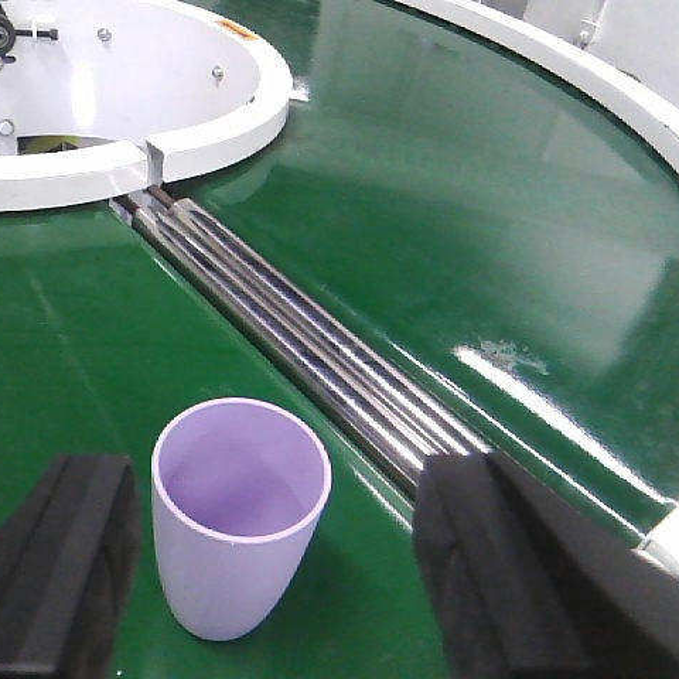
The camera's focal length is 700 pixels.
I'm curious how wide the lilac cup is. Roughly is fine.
The real width of the lilac cup is roughly 7 centimeters.
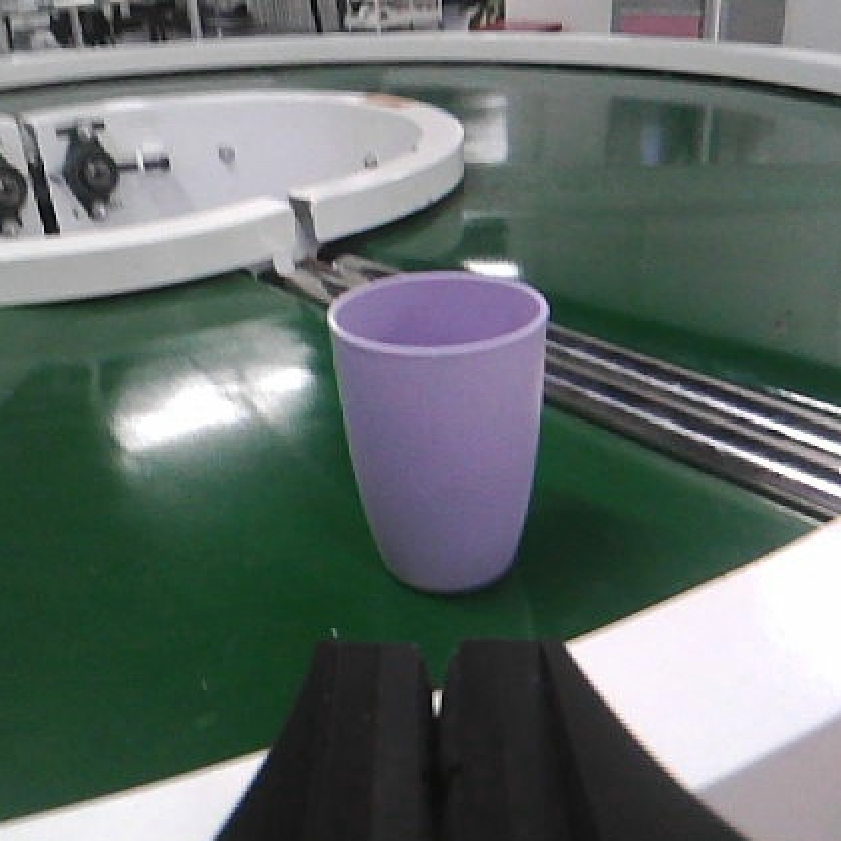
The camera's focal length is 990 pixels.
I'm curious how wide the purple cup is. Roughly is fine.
The real width of the purple cup is roughly 7 centimeters.
